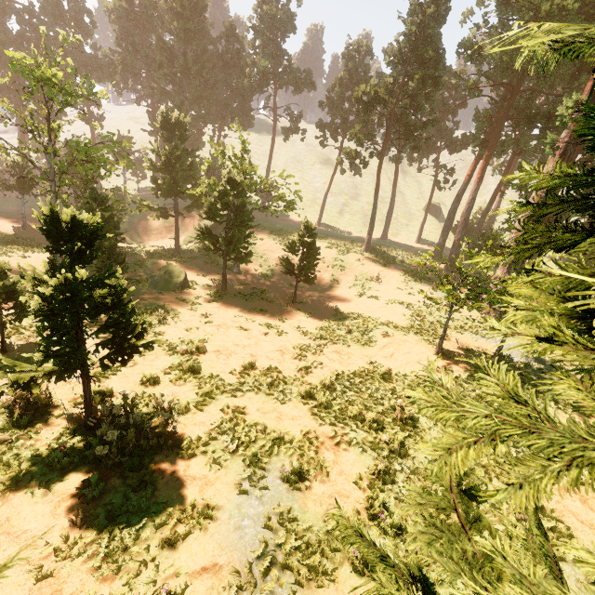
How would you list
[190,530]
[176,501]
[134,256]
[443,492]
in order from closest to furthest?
[443,492]
[190,530]
[176,501]
[134,256]

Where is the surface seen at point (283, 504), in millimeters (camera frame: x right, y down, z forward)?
(-344, 4932, 7094)

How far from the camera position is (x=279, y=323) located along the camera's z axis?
18.1 metres

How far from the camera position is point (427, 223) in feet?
194

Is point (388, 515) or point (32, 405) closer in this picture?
point (388, 515)

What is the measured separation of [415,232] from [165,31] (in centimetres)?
4862

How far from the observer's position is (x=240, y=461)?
26.7ft

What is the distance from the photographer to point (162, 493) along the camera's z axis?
7.00 m

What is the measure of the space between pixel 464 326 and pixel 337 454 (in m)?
13.8

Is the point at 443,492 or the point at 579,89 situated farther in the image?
the point at 579,89

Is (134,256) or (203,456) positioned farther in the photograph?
(134,256)

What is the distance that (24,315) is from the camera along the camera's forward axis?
11.4 metres

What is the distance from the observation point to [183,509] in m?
6.73

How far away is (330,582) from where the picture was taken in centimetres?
570

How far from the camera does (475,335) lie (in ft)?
58.3

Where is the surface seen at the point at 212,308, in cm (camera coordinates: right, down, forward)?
(-550, 69, 1922)

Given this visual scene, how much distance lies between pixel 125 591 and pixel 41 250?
28.9 m

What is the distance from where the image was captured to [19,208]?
38594 mm

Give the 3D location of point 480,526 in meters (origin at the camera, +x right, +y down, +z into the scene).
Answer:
(1.66, 2.09, 2.71)

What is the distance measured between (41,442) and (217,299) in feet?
44.4

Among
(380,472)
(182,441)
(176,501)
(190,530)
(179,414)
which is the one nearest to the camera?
(190,530)

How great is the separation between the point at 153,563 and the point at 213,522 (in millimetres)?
1251

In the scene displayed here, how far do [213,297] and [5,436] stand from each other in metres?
13.9
